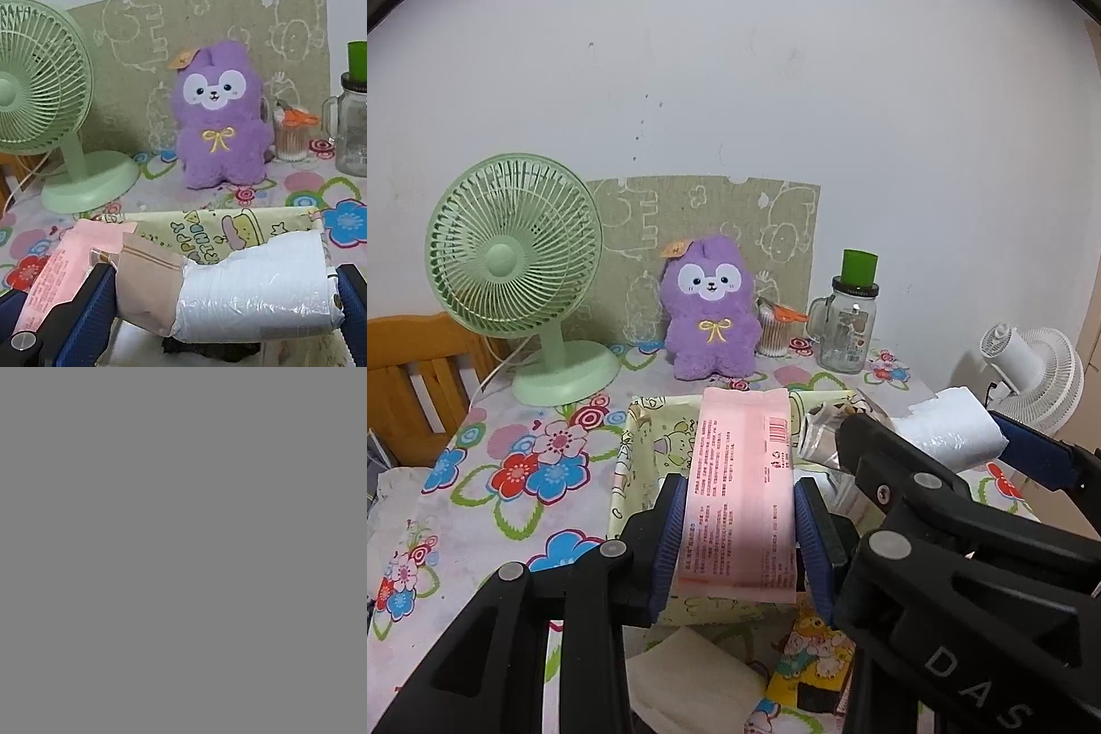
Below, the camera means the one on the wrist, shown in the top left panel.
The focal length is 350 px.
Side to side, the width of the purple plush located at [219, 116] is about 12.5 cm.
Looking through the camera, the purple plush located at [219, 116] is about 48.0 cm away.
Out of the green fan located at [17, 95] and the pink pack located at [59, 273], the one further from the camera is the green fan.
